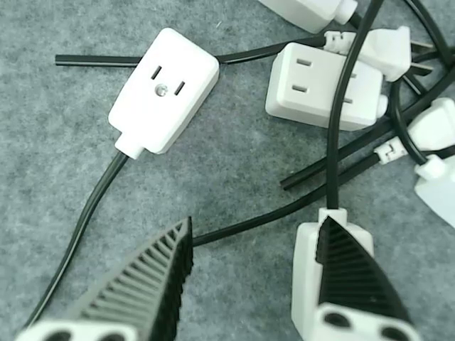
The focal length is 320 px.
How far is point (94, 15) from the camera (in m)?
0.126
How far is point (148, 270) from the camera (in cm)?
9.0
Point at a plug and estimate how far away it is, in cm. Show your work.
Location: (175, 74)
Edge pixels: (124, 153), (195, 45)
Size in pixels = √((195 - 124)² + (153 - 45)²) = 129 px
Real size ≈ 4.7 cm
Distance = focal length × real size / size in pixels = 320 × 4.7 / 129 = 11.7 cm
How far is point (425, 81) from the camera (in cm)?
13.8
